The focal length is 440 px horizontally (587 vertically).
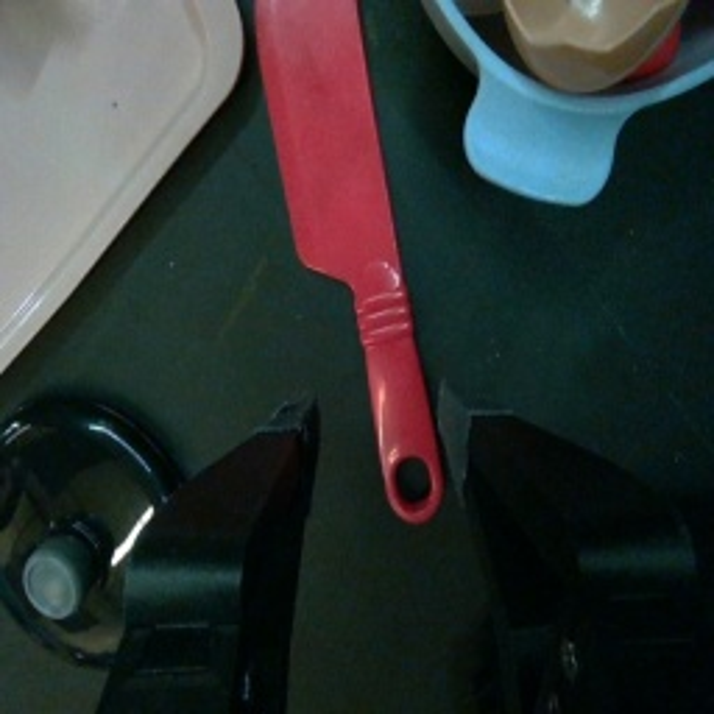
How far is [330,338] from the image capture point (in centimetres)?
17.7

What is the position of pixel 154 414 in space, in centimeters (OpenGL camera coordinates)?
(-9.0, -2.0, -19.2)

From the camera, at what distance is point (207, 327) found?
7.17 inches

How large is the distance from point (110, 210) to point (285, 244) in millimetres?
71

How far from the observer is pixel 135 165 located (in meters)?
0.172

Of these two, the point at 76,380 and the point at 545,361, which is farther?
the point at 76,380

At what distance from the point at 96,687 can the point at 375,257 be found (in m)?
0.220

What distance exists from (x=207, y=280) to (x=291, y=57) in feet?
0.236

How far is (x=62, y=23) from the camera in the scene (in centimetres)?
16.6

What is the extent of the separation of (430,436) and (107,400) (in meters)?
0.143

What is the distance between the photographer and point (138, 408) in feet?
0.634

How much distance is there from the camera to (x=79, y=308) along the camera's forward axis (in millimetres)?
188

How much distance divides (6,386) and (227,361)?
10.9cm

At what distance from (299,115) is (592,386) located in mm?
136

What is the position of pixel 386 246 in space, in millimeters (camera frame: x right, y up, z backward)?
(10, 31, -166)

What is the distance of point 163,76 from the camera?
16.5cm

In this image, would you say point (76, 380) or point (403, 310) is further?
point (76, 380)

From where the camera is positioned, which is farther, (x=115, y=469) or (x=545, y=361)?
(x=115, y=469)

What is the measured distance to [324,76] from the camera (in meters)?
0.157

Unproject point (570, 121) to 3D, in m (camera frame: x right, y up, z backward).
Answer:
(0.051, 0.042, -0.105)

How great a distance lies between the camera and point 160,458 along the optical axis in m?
0.193
